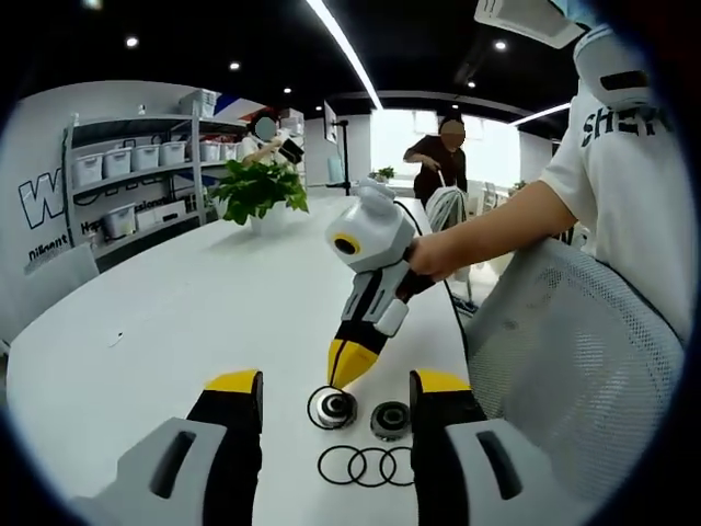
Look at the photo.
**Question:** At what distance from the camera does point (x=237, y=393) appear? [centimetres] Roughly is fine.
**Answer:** about 8 centimetres

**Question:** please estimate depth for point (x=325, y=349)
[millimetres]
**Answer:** about 308 millimetres

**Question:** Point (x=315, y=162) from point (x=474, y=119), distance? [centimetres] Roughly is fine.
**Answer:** about 421 centimetres

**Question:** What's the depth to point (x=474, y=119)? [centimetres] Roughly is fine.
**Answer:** about 422 centimetres

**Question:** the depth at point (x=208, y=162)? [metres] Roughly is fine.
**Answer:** about 2.08 metres

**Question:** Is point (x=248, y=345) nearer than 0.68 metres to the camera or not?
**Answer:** yep

